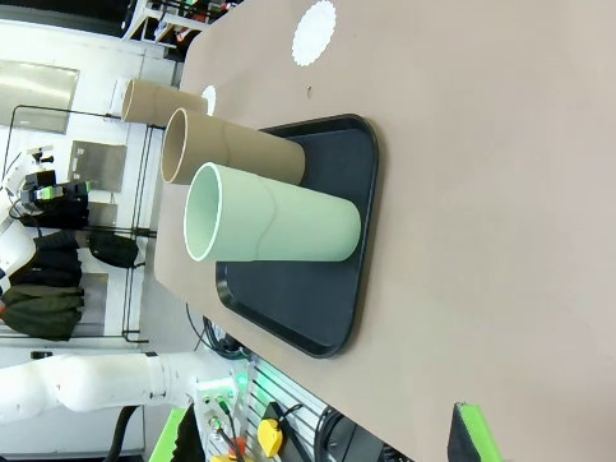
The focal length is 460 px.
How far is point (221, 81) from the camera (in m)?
0.803
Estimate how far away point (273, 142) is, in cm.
53.0
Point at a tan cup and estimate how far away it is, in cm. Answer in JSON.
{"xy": [197, 138], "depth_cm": 45.9}
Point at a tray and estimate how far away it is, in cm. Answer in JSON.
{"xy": [301, 301], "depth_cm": 54.8}
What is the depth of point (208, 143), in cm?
46.7
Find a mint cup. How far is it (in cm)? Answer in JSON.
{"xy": [244, 216], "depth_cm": 37.7}
